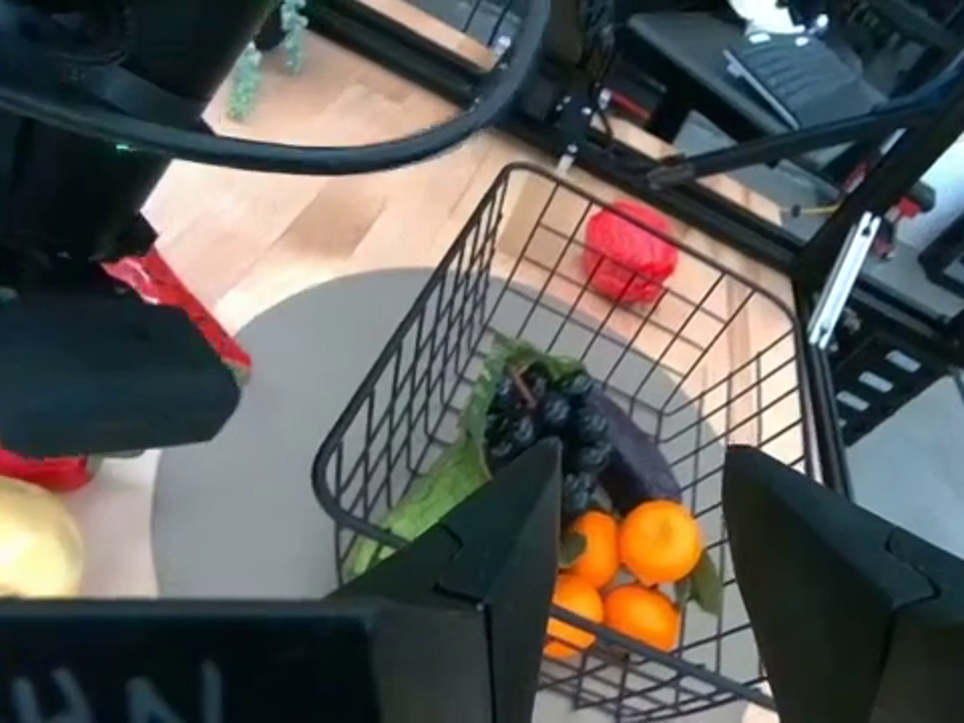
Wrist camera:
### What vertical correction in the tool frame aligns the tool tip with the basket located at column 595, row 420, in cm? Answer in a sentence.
Go 8.6 cm down.

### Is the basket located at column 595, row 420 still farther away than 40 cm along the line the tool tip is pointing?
No

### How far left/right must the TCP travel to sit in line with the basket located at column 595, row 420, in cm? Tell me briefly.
0.3 cm to the left, roughly.

